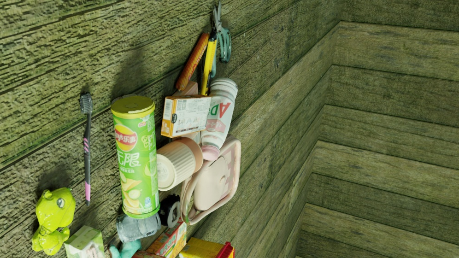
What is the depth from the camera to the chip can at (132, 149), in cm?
73.4
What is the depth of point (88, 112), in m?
0.644
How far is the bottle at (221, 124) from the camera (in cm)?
96.9
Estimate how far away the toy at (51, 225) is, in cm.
61.1
